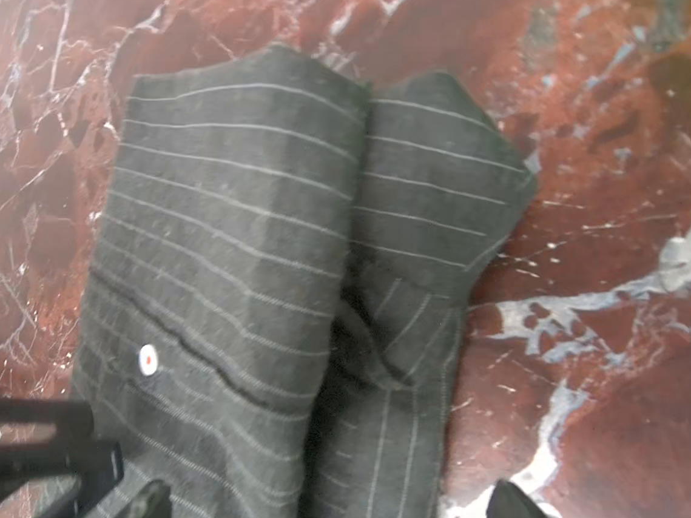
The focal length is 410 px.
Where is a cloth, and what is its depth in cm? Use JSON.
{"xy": [309, 218], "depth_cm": 13.2}
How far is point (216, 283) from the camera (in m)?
0.148
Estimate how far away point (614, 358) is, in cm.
14.4
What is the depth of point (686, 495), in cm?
13.1
